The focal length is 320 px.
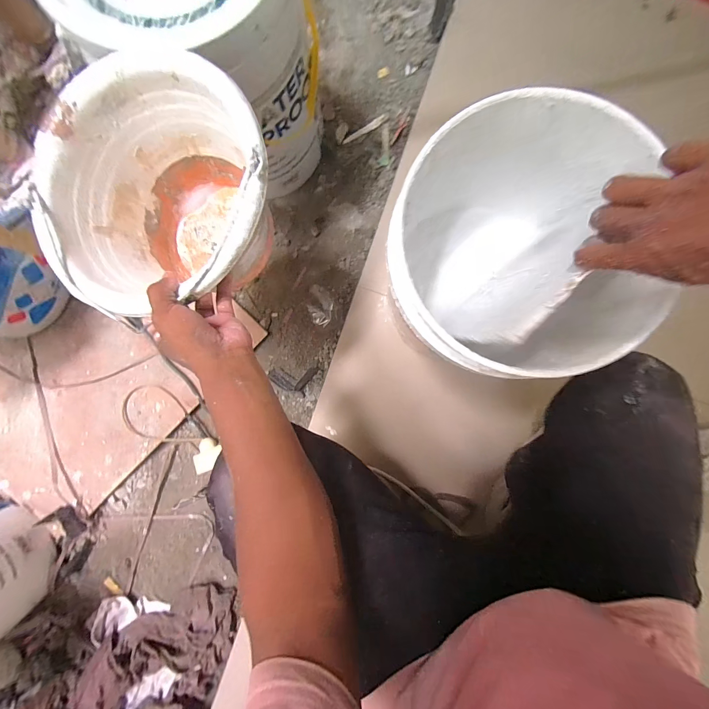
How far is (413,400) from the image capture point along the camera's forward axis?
63.9cm

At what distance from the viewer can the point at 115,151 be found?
1.234ft

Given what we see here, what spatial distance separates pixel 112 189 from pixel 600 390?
0.663 meters

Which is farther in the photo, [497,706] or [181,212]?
[181,212]

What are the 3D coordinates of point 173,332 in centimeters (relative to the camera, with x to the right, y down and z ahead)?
(-16.0, -2.0, 28.2)

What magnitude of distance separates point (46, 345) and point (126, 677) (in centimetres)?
73.5

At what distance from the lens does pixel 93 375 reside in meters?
0.709

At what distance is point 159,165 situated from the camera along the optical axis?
1.372ft

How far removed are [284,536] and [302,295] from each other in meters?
0.532

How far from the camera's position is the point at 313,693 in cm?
20.3

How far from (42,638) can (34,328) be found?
2.301ft

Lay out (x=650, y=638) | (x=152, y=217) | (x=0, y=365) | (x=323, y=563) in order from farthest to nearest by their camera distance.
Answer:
(x=0, y=365)
(x=152, y=217)
(x=650, y=638)
(x=323, y=563)

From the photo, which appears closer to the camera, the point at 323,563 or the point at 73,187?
the point at 323,563

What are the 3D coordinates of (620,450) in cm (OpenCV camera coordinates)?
(33.2, 12.0, 39.9)

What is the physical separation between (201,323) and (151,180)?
10.62 inches

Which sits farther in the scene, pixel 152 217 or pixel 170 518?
pixel 170 518

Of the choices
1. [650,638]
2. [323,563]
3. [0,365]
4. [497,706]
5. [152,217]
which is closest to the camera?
[497,706]

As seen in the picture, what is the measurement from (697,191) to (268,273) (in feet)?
2.184

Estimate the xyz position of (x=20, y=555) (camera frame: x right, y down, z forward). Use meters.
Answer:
(-0.687, 0.414, 0.659)

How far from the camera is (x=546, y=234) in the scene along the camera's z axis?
0.483 m

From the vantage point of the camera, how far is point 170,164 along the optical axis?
0.427 meters

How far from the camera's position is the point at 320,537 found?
26.5 cm

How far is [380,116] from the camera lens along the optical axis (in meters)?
0.689
